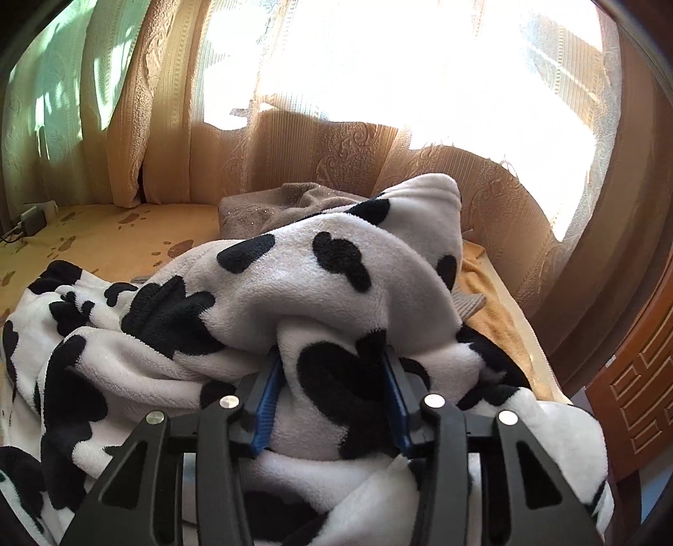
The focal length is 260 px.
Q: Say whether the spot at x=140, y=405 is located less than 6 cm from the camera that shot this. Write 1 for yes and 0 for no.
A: 0
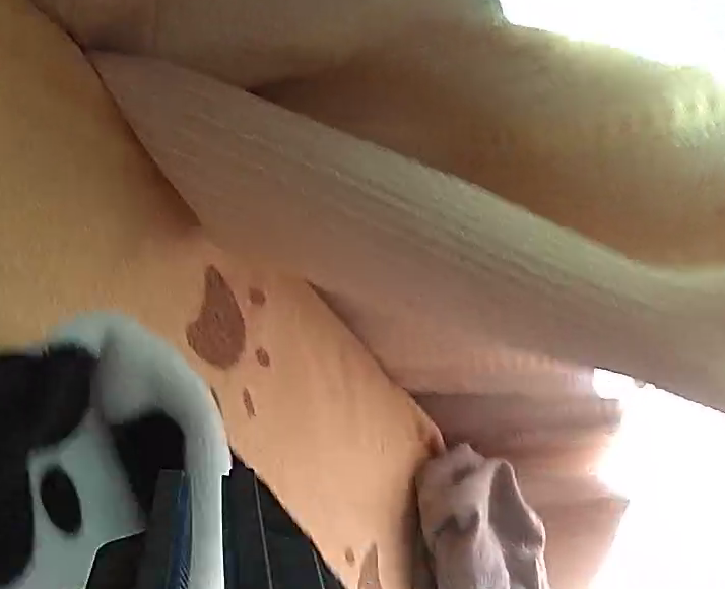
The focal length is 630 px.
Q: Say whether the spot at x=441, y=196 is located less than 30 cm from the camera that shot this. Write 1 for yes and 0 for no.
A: 1
